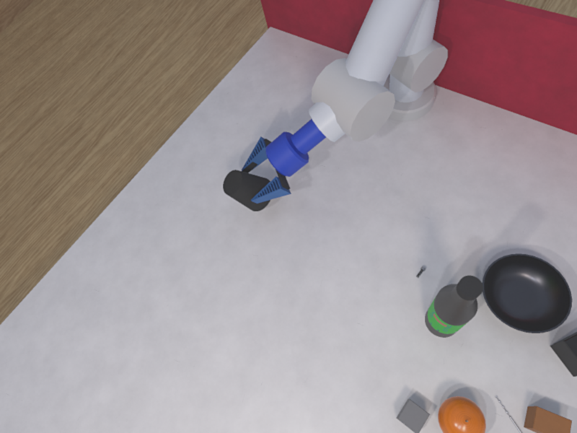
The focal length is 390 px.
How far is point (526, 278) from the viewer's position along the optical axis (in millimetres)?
722

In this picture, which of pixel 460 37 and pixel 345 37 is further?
pixel 345 37

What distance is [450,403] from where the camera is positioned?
61.9 cm

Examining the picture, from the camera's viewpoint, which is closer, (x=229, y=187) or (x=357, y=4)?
(x=229, y=187)

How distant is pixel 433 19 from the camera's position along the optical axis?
28.60 inches

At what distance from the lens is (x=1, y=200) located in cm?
189.2

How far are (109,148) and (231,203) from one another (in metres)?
1.281

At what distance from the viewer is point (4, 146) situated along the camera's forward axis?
2.056 metres

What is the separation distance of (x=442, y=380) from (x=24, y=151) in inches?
86.05

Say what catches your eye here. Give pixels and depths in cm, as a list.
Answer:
- bottle (454, 307): 56.7 cm
- cup (245, 188): 77.8 cm
- block (412, 416): 63.3 cm

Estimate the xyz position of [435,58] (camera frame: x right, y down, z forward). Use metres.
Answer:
(0.296, -0.319, 0.792)

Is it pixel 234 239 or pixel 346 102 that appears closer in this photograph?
pixel 346 102

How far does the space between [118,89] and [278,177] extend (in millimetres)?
1712

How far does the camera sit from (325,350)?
0.736 m

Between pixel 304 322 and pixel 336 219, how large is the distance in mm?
229

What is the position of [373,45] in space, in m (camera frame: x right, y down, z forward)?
(0.139, -0.280, 0.645)

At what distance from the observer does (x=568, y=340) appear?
62.5 centimetres

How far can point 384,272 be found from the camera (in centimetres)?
78.0
